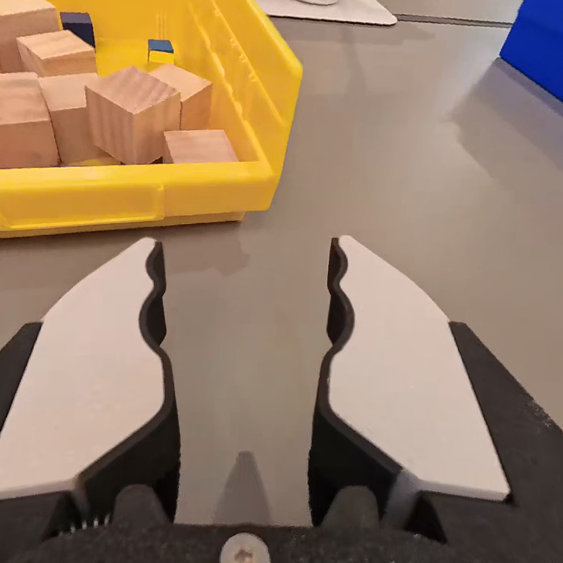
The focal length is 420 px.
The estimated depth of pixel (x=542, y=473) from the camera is 2.6 inches.
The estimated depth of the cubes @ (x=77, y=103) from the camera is 9.5 inches.
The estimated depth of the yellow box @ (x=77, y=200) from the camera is 7.6 inches.
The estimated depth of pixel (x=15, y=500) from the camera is 2.3 inches.
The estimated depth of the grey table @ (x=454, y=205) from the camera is 13.1 inches.
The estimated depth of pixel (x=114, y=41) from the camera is 15.3 inches.
